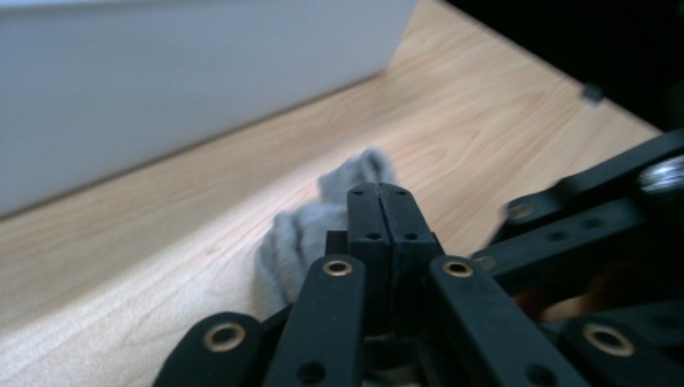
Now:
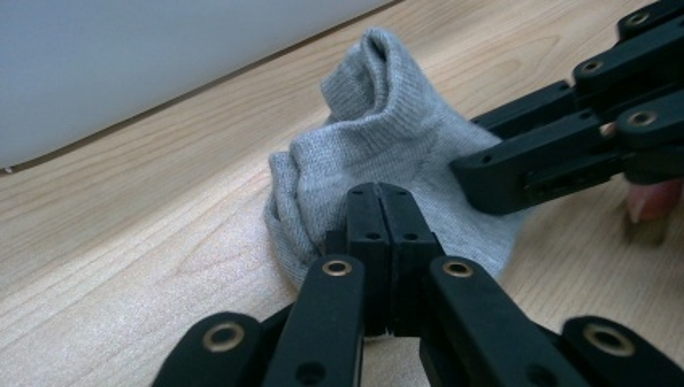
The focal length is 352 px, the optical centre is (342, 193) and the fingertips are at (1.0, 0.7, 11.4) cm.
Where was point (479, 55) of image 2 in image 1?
[414, 143]
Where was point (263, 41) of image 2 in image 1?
[224, 121]
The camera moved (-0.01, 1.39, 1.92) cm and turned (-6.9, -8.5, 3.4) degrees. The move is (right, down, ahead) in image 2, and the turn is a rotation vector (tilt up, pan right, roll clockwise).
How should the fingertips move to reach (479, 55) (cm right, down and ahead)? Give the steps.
Match in image 1: (414, 143)
Lens distortion: small
Without the rotation = (414, 143) rotated by (6.9, 8.5, -3.4) degrees = (469, 89)
Disparity in y = 89 - 55 = 34 px
Pixels from centre = 89 - 193 = -104 px
Depth = (focal length · move down - pixels from centre · move ahead) / disparity = (352 · 1.39 - (-104) · 1.92) / 34 = (489.28 - (-199.68)) / 34 = 688.96 / 34 = 20.3 cm
Right of the camera ≈ 8.0 cm
Down from the camera ≈ -8.1 cm
From the fingertips = (right, down, depth) - fingertips = (8.0, -8.1, 20.3) - (1.0, 0.7, 11.4) = (7.0, -8.8, 8.9) cm
Between the fingers? no
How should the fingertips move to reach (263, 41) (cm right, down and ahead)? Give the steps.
Match in image 1: (224, 121)
Lens distortion: small
Without the rotation = (224, 121) rotated by (6.9, 8.5, -3.4) degrees = (272, 85)
Disparity in y = 85 - 41 = 44 px
Pixels from centre = 85 - 193 = -108 px
Depth = (focal length · move down - pixels from centre · move ahead) / disparity = (352 · 1.39 - (-108) · 1.92) / 44 = (489.28 - (-207.36)) / 44 = 696.64 / 44 = 15.8 cm
Right of the camera = (x - centre x) · depth / focal length = (263 - 342) · 15.8 / 352 = -3.5 cm
Down from the camera = (y - centre y) · depth / focal length = (41 - 193) · 15.8 / 352 = -6.8 cm
From the fingertips = (right, down, depth) - fingertips = (-3.5, -6.8, 15.8) - (1.0, 0.7, 11.4) = (-4.5, -7.5, 4.4) cm
Between the fingers? no
